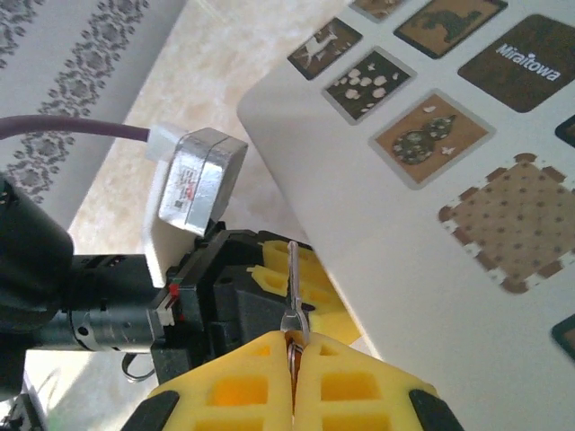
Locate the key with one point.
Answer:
(293, 269)

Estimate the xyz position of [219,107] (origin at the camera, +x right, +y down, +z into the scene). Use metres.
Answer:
(-0.086, -0.142, 0.448)

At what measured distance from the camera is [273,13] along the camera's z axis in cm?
45.2

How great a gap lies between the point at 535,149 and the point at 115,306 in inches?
7.83

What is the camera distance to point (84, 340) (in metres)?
0.188

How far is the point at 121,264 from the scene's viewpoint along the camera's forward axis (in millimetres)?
197

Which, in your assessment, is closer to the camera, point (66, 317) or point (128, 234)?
point (66, 317)

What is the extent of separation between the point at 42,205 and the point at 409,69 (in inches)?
26.94

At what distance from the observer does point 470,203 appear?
12.9 centimetres

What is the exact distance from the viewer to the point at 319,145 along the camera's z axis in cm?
18.6

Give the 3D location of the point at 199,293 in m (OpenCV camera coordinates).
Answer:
(-0.040, 0.034, 0.160)

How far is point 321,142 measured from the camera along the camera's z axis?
0.610 ft

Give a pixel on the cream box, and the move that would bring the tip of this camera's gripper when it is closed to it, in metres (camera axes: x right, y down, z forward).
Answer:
[422,242], offset (0.050, -0.026, 0.039)

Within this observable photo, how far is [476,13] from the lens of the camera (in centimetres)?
16.4

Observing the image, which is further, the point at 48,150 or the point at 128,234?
the point at 48,150

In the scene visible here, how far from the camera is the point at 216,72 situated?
1.600 ft

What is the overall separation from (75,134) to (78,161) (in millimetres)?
49

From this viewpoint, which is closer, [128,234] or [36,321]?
[36,321]

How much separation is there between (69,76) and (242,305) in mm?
651
